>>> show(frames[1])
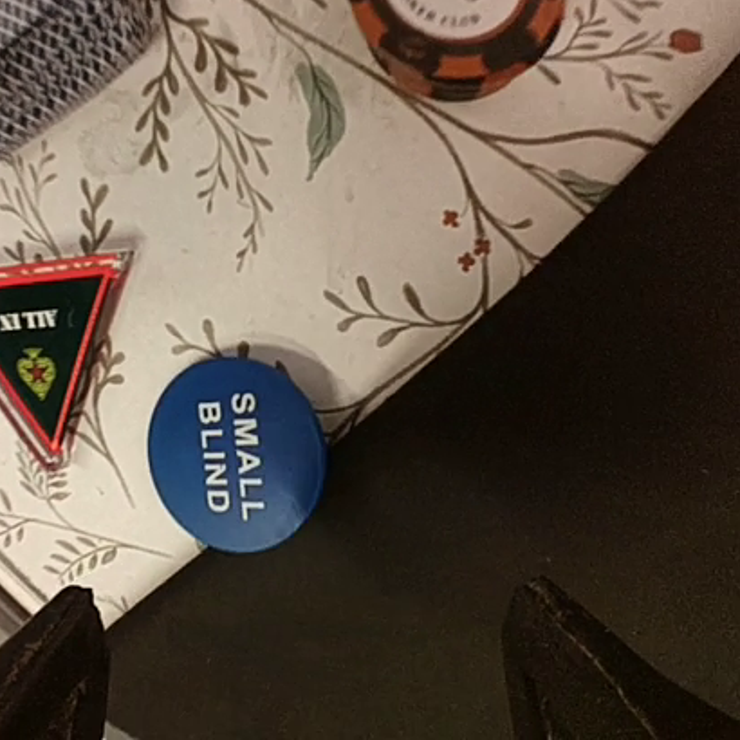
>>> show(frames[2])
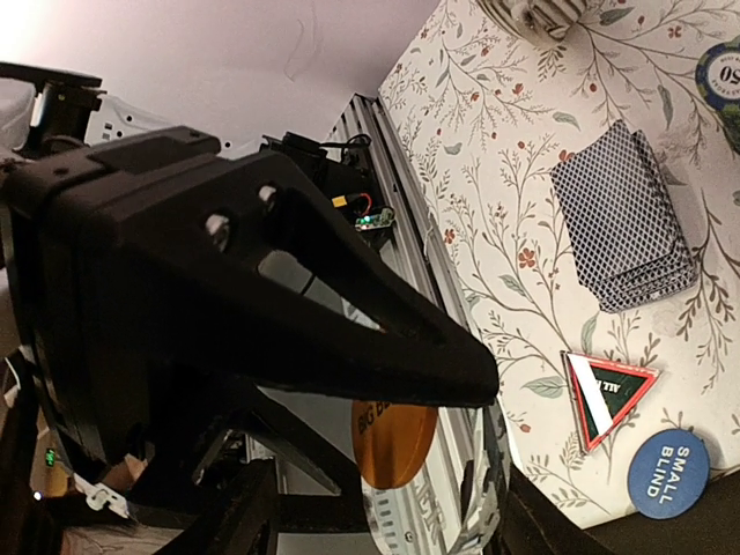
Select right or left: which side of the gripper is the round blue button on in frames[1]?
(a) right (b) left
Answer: (b)
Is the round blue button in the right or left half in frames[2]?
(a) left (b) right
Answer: (b)
